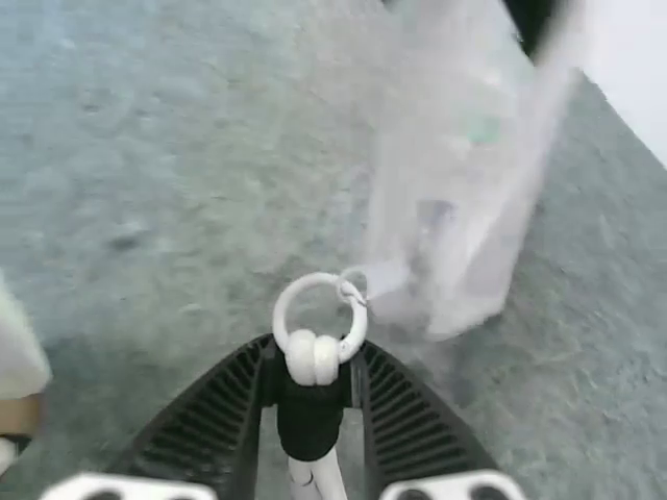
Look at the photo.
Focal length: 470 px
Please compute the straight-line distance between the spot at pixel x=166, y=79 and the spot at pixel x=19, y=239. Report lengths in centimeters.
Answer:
Best guess: 14.3 centimeters.
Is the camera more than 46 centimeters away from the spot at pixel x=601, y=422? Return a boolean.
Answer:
False
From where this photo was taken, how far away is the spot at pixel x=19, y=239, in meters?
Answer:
0.240 meters from the camera.
